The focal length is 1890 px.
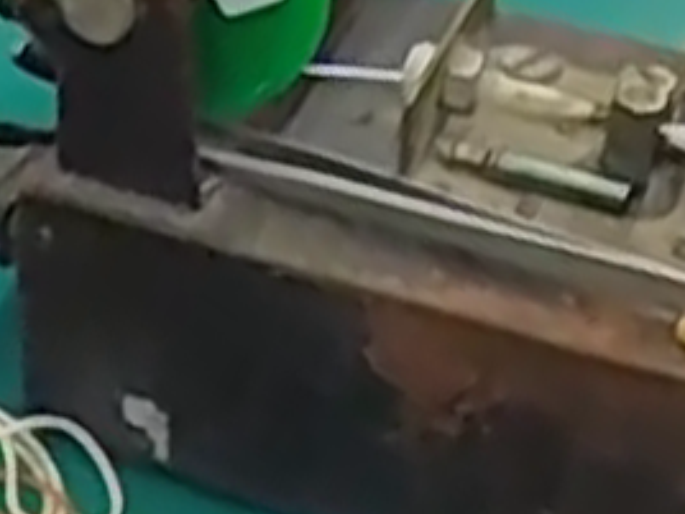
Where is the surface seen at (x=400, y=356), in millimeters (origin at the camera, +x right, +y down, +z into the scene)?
(11, 19, 364)

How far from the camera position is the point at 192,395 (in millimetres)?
389

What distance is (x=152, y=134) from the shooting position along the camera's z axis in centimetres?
36.3

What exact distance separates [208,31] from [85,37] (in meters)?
0.032

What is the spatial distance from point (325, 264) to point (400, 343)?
20 mm

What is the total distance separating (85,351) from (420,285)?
77mm

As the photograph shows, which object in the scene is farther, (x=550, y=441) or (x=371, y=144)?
(x=371, y=144)

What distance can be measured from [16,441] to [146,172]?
0.253 ft

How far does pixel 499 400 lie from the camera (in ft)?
1.185

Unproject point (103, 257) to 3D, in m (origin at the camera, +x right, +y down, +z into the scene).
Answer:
(-0.047, 0.000, 0.375)

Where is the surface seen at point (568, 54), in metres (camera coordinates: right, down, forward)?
(0.050, -0.045, 0.427)

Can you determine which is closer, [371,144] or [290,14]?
[290,14]

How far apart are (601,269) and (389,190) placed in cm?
4.4

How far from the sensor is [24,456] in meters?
0.407

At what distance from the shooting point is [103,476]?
15.90 inches

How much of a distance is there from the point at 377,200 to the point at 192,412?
0.062 meters

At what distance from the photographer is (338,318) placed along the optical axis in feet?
1.189

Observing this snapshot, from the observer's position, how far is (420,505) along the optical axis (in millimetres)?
384

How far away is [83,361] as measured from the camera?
394mm

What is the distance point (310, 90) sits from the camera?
40.0 cm

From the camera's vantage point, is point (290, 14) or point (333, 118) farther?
point (333, 118)
